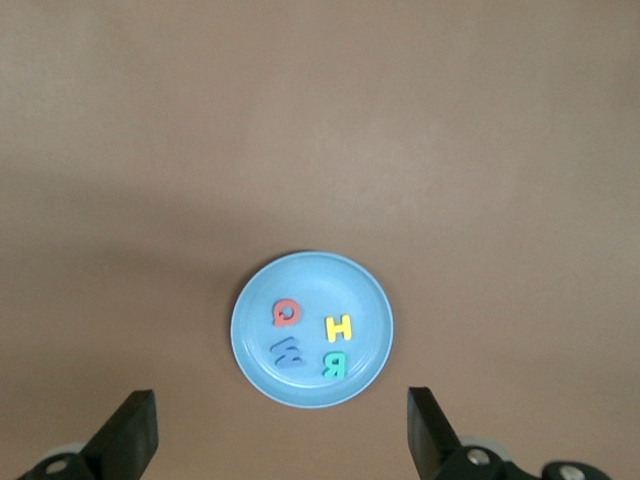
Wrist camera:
the blue plate near column 311, row 392 → the spot at column 199, row 77 length ... 404 mm
nearer item, the spot at column 126, row 476 vs the blue plate near column 311, row 392 ... the spot at column 126, row 476
the spot at column 125, row 369 z distance from camera ... 531 mm
measured depth of the spot at column 193, row 408 ... 543 mm
estimated depth of the spot at column 199, row 77 ... 490 mm
depth of the spot at column 75, row 73 ... 480 mm
the spot at column 228, row 214 distance from lens ... 513 mm
